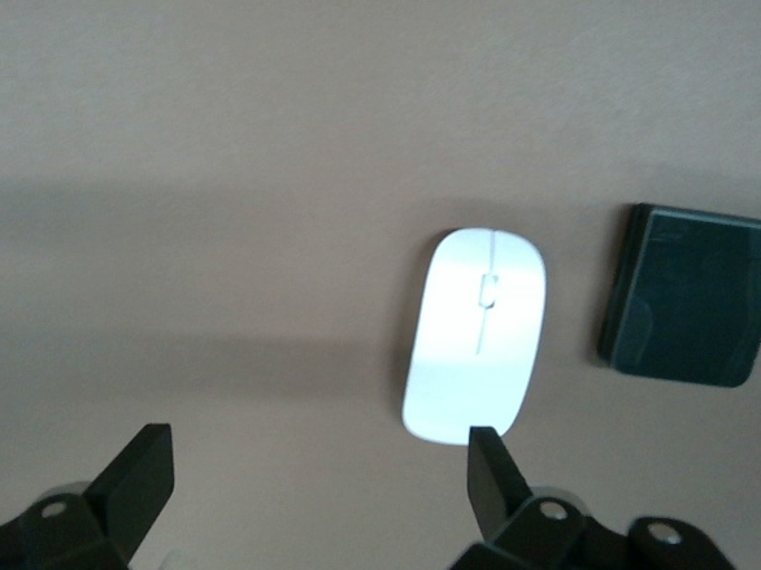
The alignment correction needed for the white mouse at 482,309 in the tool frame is 2.7 inches right and 1.4 inches up.
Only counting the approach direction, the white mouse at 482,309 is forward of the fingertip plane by 2.6 inches.
